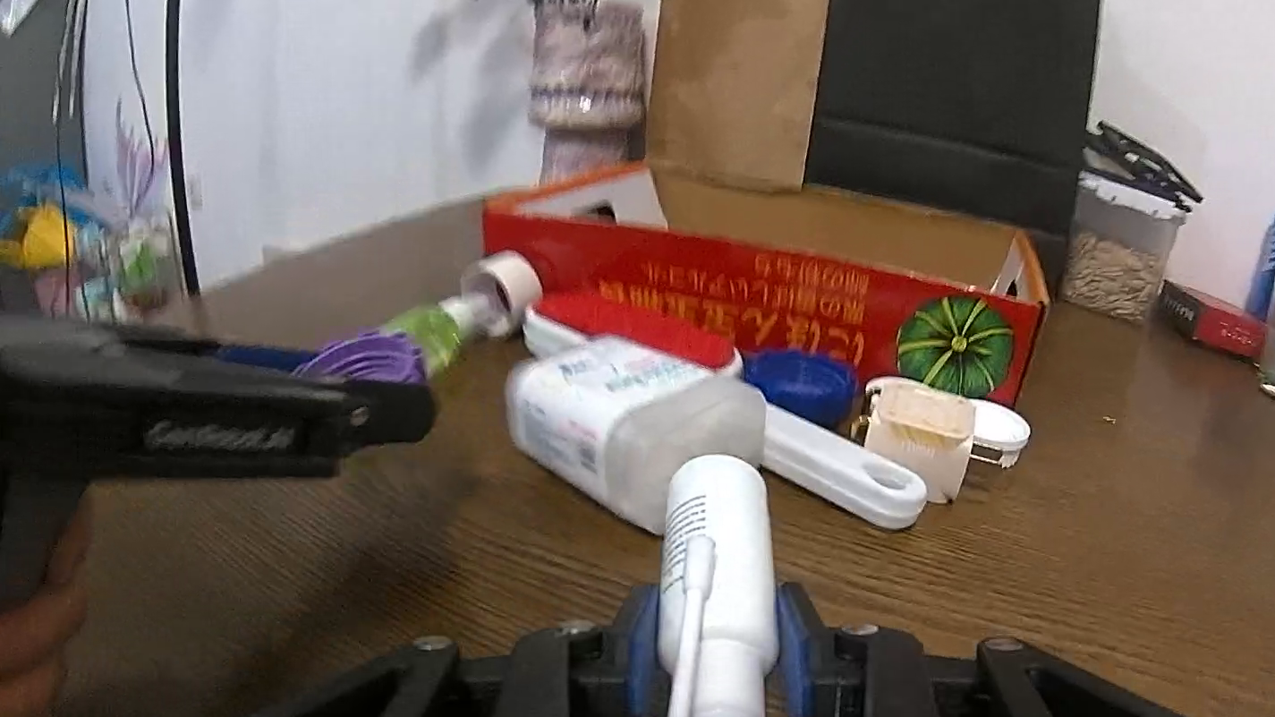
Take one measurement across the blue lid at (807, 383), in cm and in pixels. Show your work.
Physical span ≈ 5.5 cm
Edges: (746, 360), (853, 401)
Span in the image = √((853 − 746)² + (401 − 360)²) = 115 px
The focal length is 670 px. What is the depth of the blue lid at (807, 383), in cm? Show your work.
Depth = focal length × physical span / span in the image = 670 × 5.5 / 115 = 32.0 cm
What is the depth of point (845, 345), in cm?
33.6
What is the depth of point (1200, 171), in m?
0.524
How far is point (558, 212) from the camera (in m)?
0.445
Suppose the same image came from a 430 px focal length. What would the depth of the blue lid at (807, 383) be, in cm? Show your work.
Depth = focal length × physical span / span in the image = 430 × 5.5 / 115 = 20.6 cm
